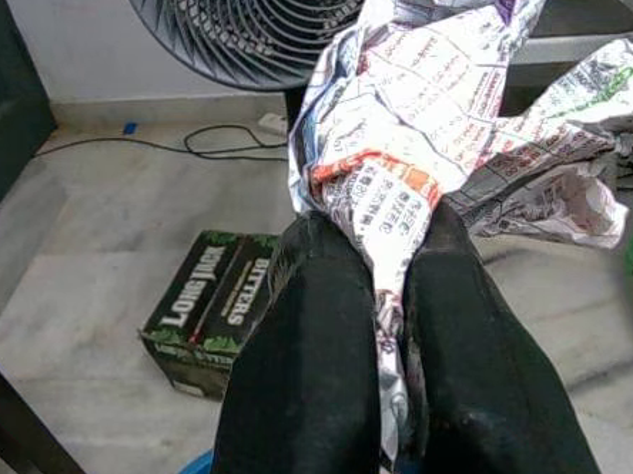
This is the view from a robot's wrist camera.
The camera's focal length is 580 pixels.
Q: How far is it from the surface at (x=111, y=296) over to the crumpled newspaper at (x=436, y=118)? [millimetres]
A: 1077 mm.
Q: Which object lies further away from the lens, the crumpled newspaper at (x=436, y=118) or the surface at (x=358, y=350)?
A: The crumpled newspaper at (x=436, y=118).
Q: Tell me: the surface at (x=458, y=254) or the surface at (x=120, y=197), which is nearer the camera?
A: The surface at (x=458, y=254).
